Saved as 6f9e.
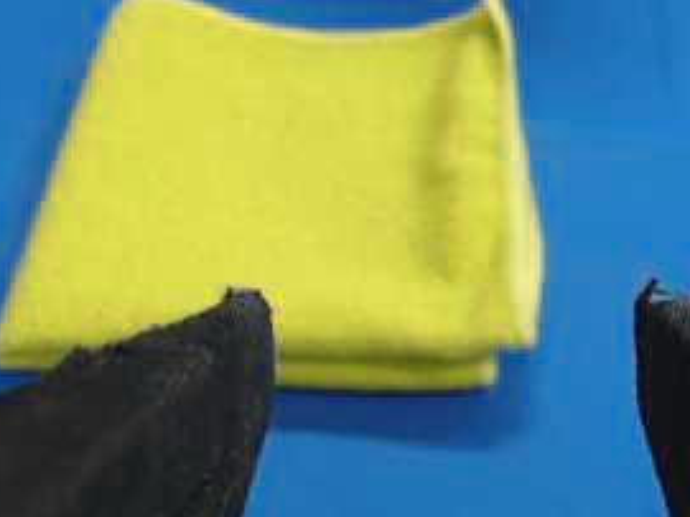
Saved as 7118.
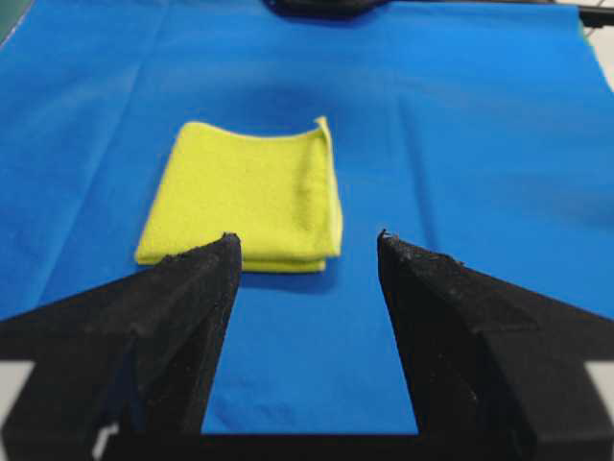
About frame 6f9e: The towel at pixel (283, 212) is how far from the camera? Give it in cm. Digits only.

48.5

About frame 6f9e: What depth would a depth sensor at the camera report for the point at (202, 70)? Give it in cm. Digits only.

52.7

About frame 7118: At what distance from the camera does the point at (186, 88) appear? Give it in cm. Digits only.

62.6

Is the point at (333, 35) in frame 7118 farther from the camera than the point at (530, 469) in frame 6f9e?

Yes

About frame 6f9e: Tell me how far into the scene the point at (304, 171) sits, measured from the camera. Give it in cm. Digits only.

49.7

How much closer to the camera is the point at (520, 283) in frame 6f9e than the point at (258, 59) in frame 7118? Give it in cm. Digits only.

21.9

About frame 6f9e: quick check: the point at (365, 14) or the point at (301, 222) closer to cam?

point at (301, 222)

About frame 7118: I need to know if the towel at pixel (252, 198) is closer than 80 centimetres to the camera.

Yes

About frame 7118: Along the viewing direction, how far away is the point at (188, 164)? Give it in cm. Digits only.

51.2

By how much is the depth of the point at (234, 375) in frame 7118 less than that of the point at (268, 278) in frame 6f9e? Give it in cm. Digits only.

7.1

